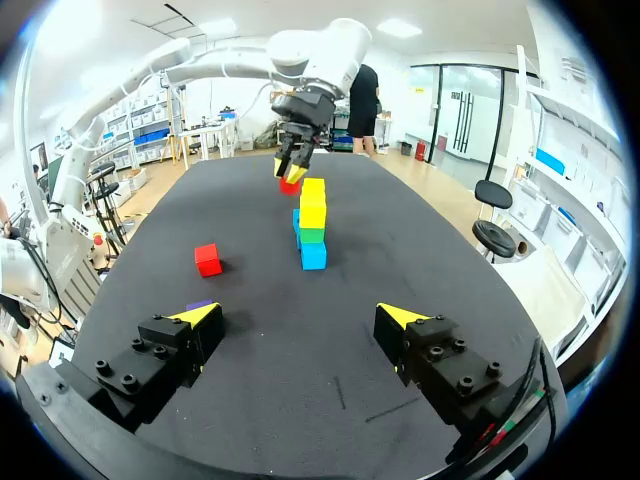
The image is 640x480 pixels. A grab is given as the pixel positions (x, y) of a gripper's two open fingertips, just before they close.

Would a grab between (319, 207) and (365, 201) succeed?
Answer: No

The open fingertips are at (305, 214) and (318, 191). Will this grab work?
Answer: No

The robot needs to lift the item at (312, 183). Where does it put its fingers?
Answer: [[292, 212], [330, 213]]

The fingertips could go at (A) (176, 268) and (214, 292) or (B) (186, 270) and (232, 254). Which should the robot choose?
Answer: B

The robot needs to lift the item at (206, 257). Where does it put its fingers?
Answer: [[192, 269], [228, 261]]

